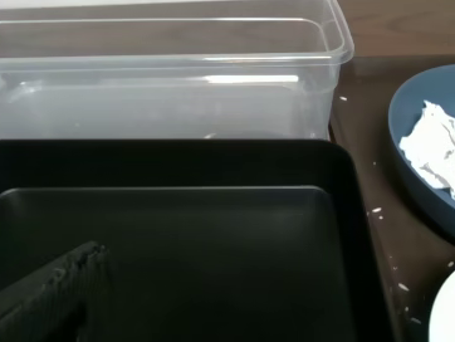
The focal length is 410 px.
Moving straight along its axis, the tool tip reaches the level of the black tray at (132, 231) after 14 cm.
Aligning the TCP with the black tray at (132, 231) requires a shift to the left.
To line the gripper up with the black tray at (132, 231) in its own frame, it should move 10 cm to the left and 12 cm down.
